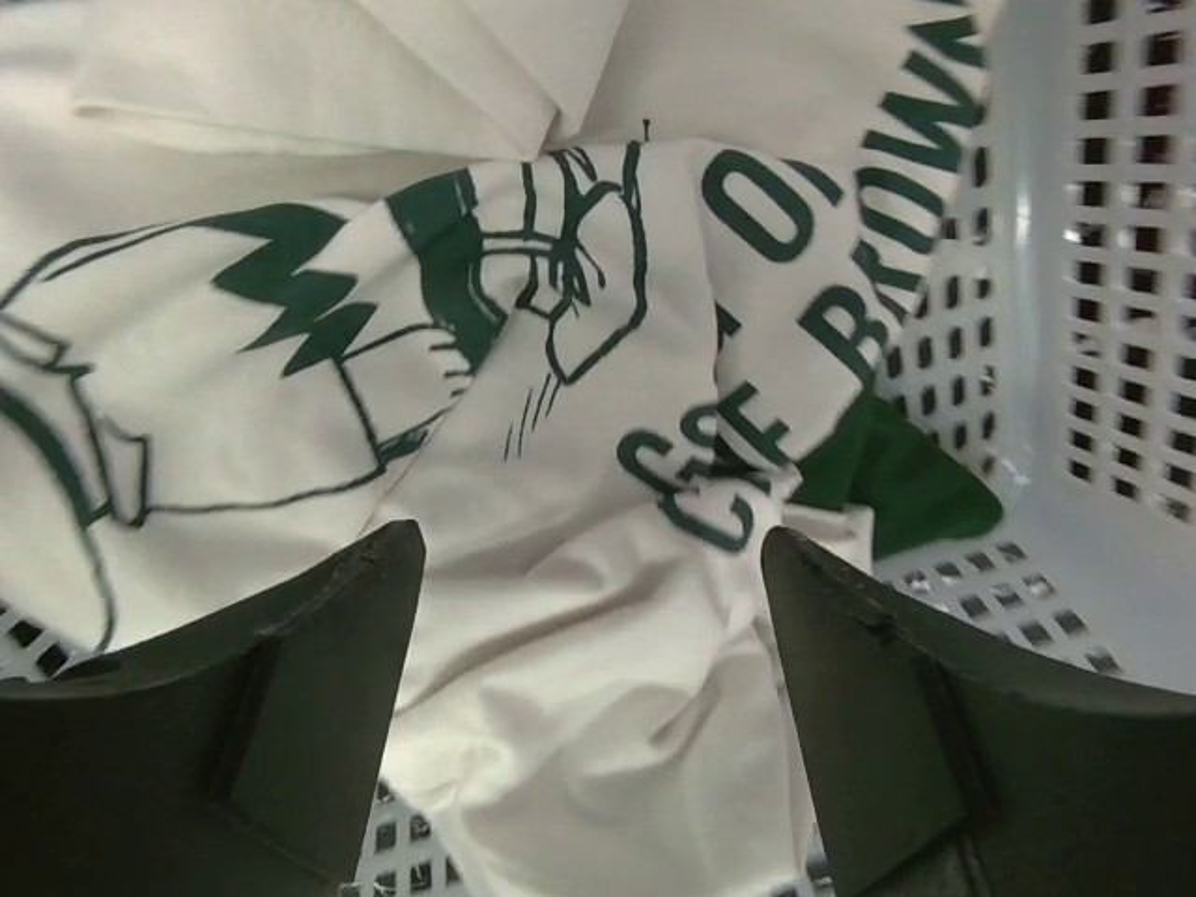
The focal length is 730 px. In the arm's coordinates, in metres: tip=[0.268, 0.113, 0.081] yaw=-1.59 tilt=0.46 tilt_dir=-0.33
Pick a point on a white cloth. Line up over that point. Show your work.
White cloth: at (238, 391)
Spot straight below the gripper: (574, 482)
Error right in the picture: about -0.078 m
Error up in the picture: about 0.020 m
Picture right, in the arm's axes = (cos(yaw), sin(yaw)) = (cos(-1.59), sin(-1.59)) = (-0.019, -1.000)
Picture up, in the arm's axes = (-sin(yaw), cos(yaw)) = (1.000, -0.019)
Move = error right * picture right + error up * picture up = -0.078 * (-0.019, -1.000) + 0.020 * (1.000, -0.019) = (0.021, 0.078) m
Goal = tip + move = (0.268, 0.113) + (0.021, 0.078) = (0.289, 0.191) m
Length of the move = sqrt(0.021^2 + 0.078^2) = 0.081 m
Lined up already (within 0.02 m)? 0.081 >= 0.02, so no
